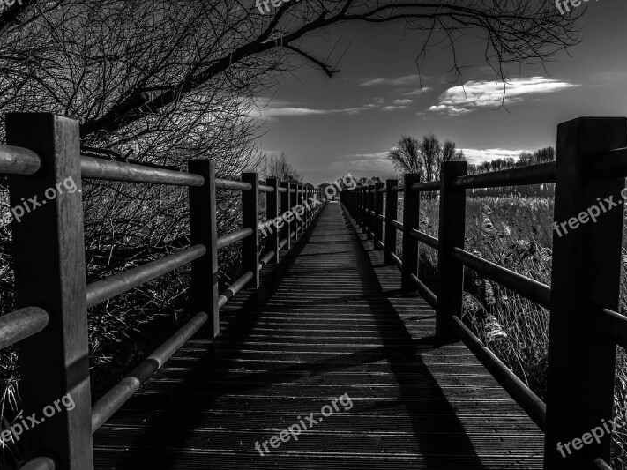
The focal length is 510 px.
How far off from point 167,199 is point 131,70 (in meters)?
1.52

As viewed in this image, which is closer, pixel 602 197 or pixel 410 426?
pixel 602 197

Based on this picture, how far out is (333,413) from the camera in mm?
2332

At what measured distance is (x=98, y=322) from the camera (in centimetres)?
458

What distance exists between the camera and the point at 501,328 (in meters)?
3.23

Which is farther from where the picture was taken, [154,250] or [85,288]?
[154,250]

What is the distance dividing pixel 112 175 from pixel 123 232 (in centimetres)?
355

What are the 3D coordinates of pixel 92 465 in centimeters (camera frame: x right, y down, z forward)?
(-73, 76, 171)

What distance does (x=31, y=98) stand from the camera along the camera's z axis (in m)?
4.74

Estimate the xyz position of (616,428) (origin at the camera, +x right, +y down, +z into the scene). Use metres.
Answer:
(1.44, 0.92, 2.38)

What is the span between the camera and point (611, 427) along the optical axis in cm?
154

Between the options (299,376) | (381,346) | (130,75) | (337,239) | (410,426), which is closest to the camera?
(410,426)

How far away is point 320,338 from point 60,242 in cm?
224

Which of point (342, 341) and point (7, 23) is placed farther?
point (7, 23)

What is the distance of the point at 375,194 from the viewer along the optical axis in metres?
8.52

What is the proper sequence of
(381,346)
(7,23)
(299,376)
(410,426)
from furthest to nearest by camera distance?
(7,23) → (381,346) → (299,376) → (410,426)

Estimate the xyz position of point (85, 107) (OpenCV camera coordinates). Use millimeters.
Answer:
(-2304, -1291, 5213)

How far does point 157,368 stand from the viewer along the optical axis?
8.37 ft

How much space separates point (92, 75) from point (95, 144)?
2.35ft

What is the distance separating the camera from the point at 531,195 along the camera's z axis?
78.4 feet

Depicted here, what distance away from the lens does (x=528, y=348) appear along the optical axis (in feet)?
11.4

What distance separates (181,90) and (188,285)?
2238 mm

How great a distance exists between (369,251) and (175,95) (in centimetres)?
410
